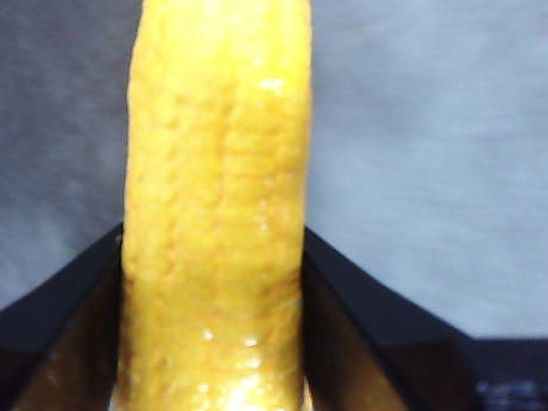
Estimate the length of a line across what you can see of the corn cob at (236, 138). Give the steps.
Actual size ≈ 3.5 cm
Edges: (129, 138), (309, 138)
Apparent size = 309 - 129 = 180 px
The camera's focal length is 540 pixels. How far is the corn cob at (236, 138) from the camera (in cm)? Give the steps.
Distance = focal length · actual size / apparent size = 540 · 3.5 / 180 = 10.5 cm
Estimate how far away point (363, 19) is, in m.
0.153
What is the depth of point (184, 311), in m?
0.091
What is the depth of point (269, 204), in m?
0.098
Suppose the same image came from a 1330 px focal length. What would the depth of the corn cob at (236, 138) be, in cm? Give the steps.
Distance = focal length · actual size / apparent size = 1330 · 3.5 / 180 = 25.9 cm
